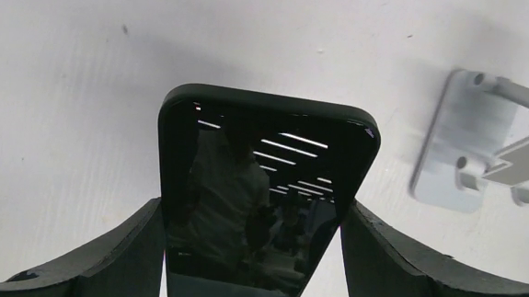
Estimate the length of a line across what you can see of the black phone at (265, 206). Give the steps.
Physical span ≈ 6.9 cm
Edges: (162, 191), (342, 218)
Apparent span = √((342 - 162)² + (218 - 191)²) = 182 px
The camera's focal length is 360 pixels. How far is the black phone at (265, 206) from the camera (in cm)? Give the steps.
Distance = focal length × physical span / apparent span = 360 × 6.9 / 182 = 13.6 cm
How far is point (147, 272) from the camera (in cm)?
11.2
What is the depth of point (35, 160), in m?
0.244
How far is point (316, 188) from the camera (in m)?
0.131
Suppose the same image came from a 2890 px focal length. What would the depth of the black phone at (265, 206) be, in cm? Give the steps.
Distance = focal length × physical span / apparent span = 2890 × 6.9 / 182 = 109.6 cm
